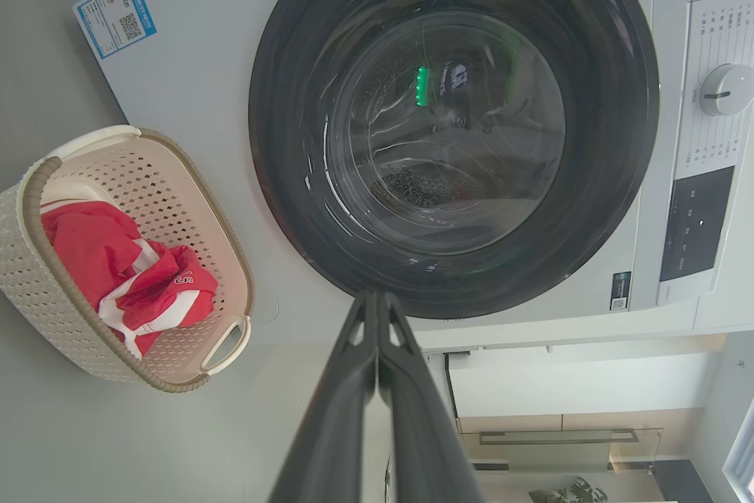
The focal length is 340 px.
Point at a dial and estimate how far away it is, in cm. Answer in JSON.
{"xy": [726, 88], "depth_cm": 35.2}
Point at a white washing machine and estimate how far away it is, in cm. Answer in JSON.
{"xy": [200, 91], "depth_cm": 45.3}
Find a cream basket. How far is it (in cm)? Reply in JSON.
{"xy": [12, 245], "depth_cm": 28.0}
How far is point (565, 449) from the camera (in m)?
3.675
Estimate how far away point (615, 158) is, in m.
0.379
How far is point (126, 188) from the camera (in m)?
0.452
